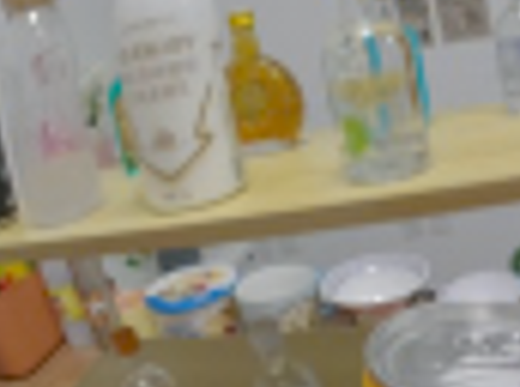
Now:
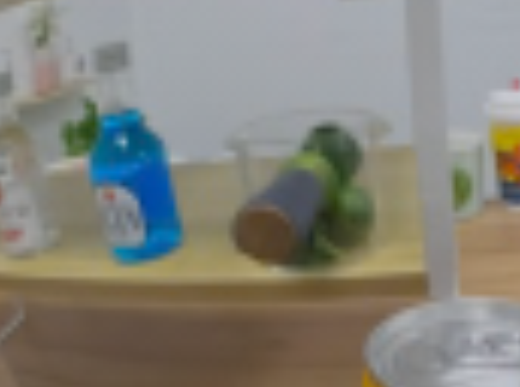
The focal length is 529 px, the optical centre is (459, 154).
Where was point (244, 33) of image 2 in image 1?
hidden
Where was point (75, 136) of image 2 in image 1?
hidden
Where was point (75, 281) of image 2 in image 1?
out of view
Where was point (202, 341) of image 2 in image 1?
out of view
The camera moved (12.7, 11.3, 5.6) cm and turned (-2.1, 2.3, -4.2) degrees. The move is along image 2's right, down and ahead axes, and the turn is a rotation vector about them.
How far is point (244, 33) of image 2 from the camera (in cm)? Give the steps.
Match in image 1: hidden, so can't triangulate
Depth by eye ≈ 189.7 cm
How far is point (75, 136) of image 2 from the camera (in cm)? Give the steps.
Match in image 1: hidden, so can't triangulate
Depth by eye ≈ 122.5 cm
